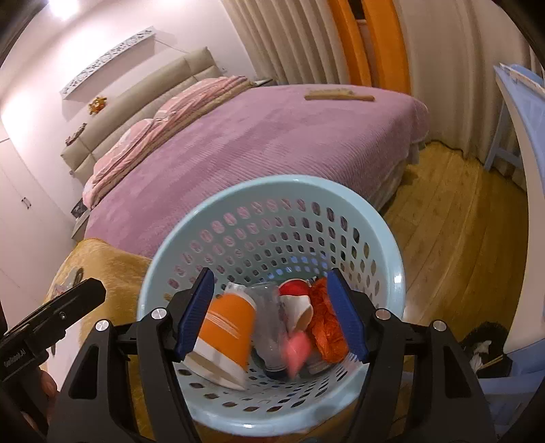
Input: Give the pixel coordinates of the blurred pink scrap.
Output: 296,351
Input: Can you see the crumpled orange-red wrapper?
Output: yes
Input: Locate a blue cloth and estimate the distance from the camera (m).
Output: I can't find the blue cloth in this picture.
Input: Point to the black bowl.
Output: I can't tell, because I don't see any black bowl.
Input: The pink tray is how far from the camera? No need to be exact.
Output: I can't find the pink tray in this picture.
